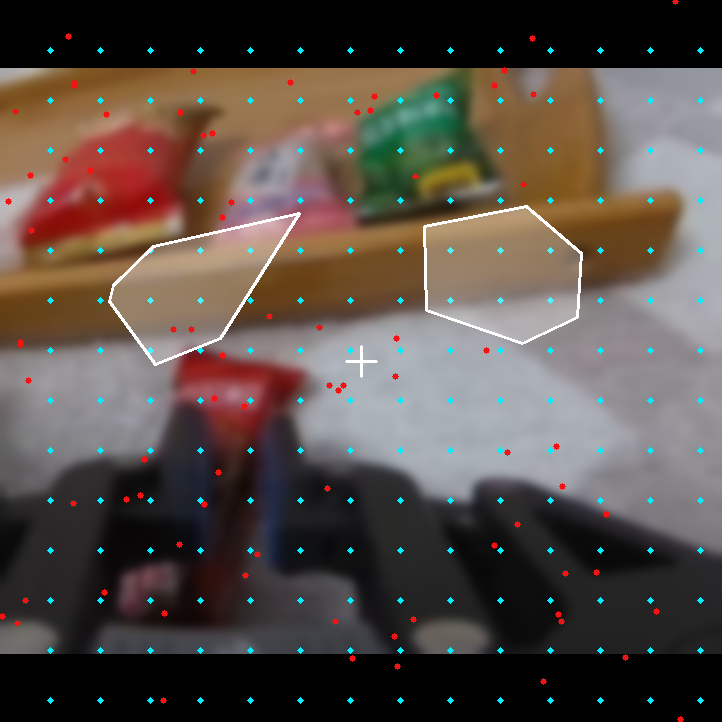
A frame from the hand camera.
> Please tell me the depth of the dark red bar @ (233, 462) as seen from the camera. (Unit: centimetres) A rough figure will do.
15
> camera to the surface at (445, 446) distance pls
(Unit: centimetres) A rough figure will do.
18
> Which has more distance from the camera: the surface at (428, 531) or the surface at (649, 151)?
surface at (649, 151)
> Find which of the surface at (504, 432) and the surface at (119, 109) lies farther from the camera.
surface at (119, 109)
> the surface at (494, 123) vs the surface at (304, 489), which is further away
surface at (494, 123)
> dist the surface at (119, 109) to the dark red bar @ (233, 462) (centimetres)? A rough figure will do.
30
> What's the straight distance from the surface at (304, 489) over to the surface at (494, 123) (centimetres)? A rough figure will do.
22
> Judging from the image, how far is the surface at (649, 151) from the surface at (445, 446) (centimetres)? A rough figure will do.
16
